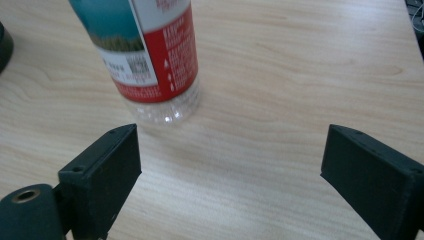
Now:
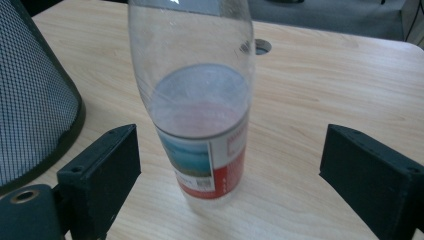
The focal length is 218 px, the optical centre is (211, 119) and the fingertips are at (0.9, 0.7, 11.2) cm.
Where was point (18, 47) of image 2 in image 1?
out of view
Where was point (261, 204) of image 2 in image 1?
[224, 118]
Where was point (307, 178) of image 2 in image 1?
[275, 89]
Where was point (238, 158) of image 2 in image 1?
[179, 26]
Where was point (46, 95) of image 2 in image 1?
out of view
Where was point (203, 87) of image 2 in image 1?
out of view
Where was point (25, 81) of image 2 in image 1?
out of view
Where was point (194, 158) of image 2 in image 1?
[110, 8]
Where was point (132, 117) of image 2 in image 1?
[72, 47]
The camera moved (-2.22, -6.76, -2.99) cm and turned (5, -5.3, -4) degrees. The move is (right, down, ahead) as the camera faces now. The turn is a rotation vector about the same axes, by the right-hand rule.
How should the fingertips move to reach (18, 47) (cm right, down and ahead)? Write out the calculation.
Same point in image 1: out of view, so can't triangulate
Depth ≈ 20.5 cm
Right of the camera ≈ -18.3 cm
Down from the camera ≈ -6.9 cm
From the fingertips = (right, down, depth) - fingertips = (-18.3, -6.9, 20.5) - (0.9, 0.7, 11.2) = (-19.2, -7.6, 9.3) cm
Is that point where the fingertips would close? no
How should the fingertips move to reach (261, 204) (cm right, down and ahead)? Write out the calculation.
Same point in image 1: (224, 118)
Lens distortion: small
Corrected for the turn = (224, 118) rotated by (-5, 5.3, 4) degrees = (244, 139)
Shift in y = 139 - 204 = -65 px
Pixels from centre = 139 - 119 = 20 px
Depth = (focal length * move down - pixels from centre * move ahead) / shift = (218 * (-6.76) - 20 * (-2.99)) / (-65) = (-1473.68 - (-59.8)) / (-65) = -1413.88 / (-65) = 21.8 cm
Right of the camera = (x - centre x) * depth / focal length = (261 - 211) * 21.8 / 218 = 5.0 cm
Down from the camera = (y - centre y) * depth / focal length = (204 - 119) * 21.8 / 218 = 8.5 cm
From the fingertips = (right, down, depth) - fingertips = (5.0, 8.5, 21.8) - (0.9, 0.7, 11.2) = (4.1, 7.8, 10.6) cm
Is that point where the fingertips would close? no
